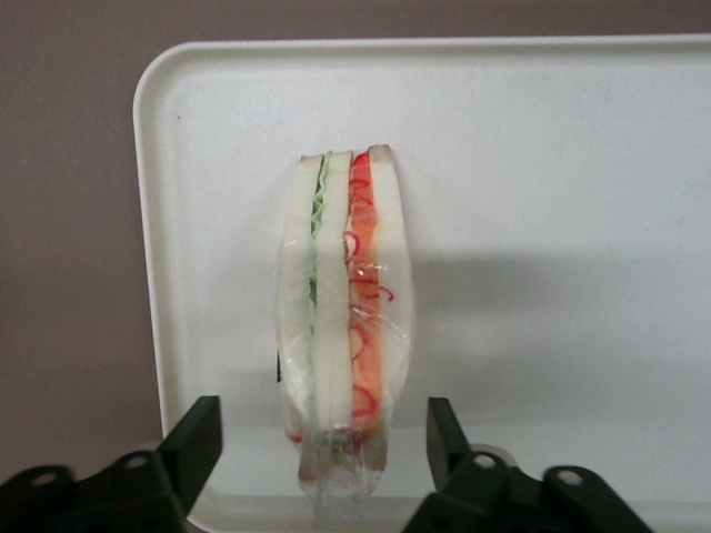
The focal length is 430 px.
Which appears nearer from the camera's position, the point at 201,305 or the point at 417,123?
the point at 417,123

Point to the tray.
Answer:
(557, 166)

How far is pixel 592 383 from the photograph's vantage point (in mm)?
238

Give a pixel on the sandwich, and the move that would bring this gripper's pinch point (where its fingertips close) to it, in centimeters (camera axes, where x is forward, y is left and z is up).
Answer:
(344,322), offset (-0.4, -0.7, 3.4)

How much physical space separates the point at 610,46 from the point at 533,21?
0.037m

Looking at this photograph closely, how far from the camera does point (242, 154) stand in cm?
22.1

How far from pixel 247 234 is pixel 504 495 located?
0.174 m

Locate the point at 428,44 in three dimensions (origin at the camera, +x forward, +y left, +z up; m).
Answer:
(0.203, -0.033, 0.108)

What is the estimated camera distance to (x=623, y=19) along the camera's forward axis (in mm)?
204

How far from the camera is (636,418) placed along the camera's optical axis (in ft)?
0.792

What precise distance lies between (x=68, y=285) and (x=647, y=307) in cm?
31.7

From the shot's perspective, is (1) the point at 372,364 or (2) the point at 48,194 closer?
(1) the point at 372,364

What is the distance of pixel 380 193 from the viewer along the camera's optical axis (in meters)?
0.195

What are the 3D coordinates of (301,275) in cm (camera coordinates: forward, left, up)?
(17.1, 2.3, -0.1)

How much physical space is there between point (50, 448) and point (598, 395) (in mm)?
322

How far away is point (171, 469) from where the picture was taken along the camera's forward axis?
0.116 metres

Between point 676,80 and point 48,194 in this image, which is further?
point 48,194

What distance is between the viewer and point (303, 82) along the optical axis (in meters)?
0.213

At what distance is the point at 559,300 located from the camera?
0.755 feet
